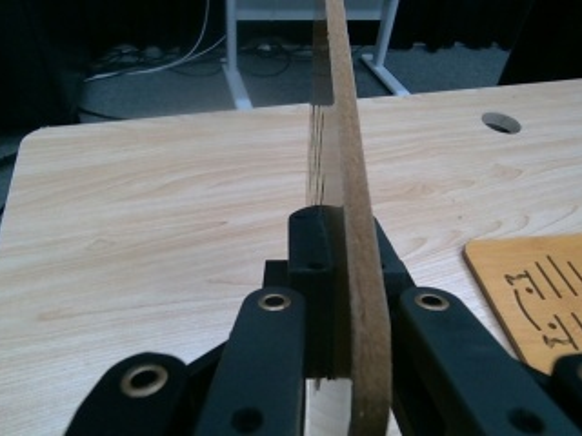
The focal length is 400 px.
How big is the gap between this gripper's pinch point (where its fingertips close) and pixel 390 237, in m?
0.246

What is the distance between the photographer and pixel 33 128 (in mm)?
1279

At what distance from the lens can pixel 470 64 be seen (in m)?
2.149

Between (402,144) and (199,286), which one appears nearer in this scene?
(199,286)

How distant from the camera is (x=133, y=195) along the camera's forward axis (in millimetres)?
354

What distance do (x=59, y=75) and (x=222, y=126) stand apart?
1.101 meters

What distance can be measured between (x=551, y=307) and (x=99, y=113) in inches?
61.77

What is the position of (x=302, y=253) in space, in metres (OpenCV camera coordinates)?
(0.003, 0.008, 0.089)

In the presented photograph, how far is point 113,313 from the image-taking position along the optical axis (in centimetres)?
27.4

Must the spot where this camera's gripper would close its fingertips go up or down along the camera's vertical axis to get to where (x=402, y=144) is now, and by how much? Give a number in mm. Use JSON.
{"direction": "up", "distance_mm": 91}

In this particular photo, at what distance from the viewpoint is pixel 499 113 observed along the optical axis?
51.6 cm

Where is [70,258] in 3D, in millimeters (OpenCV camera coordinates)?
(-170, 31, 301)

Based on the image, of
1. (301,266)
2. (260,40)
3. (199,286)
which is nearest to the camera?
(301,266)

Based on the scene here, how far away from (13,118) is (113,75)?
547mm

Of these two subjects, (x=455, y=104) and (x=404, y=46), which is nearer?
(x=455, y=104)

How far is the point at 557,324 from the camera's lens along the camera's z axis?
291mm

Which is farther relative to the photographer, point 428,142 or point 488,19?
point 488,19

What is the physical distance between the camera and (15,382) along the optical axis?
237 millimetres

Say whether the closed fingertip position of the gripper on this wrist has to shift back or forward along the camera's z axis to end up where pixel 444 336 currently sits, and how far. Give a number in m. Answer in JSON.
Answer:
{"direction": "back", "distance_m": 0.050}

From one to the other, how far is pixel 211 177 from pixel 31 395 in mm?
221

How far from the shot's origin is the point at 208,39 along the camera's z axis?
1.839 metres

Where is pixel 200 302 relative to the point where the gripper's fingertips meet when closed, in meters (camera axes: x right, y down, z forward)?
(-0.074, 0.054, 0.172)

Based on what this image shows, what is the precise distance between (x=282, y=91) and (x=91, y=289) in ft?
5.149

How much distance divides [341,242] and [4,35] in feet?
4.506

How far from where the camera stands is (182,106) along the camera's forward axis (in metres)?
1.567

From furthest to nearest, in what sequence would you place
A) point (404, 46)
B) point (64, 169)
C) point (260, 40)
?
1. point (404, 46)
2. point (260, 40)
3. point (64, 169)

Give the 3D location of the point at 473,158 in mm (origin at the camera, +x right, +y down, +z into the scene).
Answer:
(204, -66, 440)
